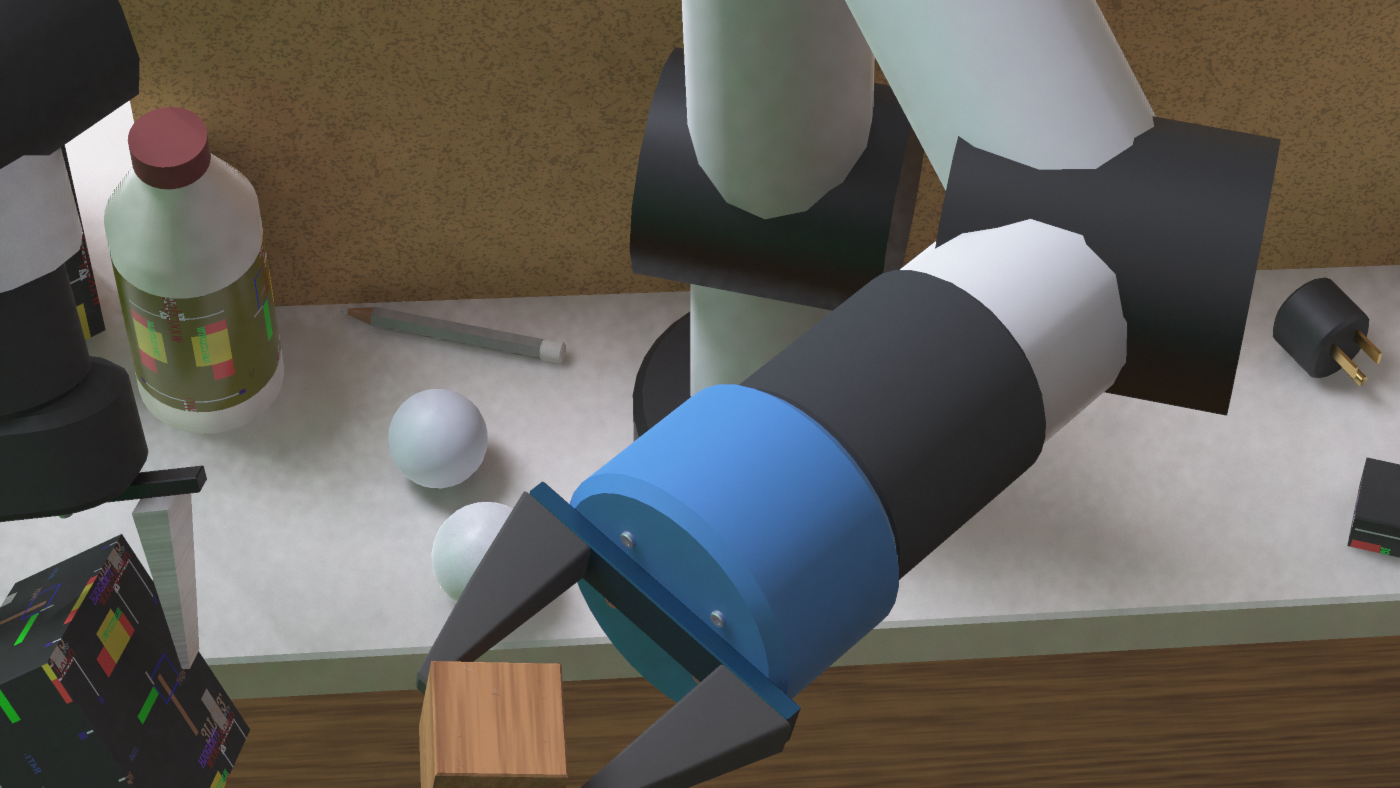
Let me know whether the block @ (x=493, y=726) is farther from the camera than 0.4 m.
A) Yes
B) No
A
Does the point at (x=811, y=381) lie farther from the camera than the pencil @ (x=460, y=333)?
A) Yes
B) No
B
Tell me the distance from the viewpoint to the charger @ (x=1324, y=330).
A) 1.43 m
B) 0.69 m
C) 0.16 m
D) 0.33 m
A
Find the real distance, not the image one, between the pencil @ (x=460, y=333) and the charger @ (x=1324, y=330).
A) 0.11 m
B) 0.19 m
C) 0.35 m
C
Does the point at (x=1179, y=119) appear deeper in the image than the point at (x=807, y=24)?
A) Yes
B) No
A
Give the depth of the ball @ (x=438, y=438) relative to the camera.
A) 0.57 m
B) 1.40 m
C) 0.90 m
B
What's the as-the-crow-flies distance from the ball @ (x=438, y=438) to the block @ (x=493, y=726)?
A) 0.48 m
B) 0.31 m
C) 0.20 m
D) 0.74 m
A
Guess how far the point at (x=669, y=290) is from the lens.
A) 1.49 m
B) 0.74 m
A
